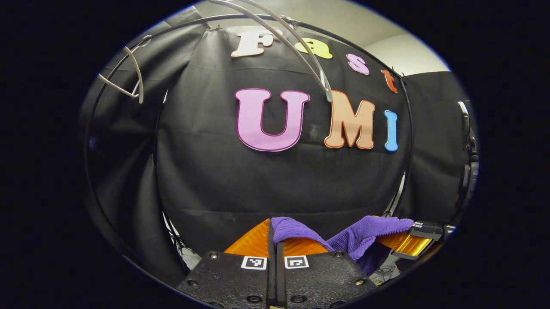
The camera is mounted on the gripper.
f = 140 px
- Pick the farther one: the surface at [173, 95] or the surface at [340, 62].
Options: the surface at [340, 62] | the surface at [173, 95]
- the surface at [340, 62]
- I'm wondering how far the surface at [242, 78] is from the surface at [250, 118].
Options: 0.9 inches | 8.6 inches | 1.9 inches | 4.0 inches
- 8.6 inches
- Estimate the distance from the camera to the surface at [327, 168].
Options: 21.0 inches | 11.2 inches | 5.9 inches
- 21.0 inches
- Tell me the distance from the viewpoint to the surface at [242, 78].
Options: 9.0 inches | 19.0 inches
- 19.0 inches
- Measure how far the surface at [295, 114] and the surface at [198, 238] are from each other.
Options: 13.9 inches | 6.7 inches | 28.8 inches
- 28.8 inches
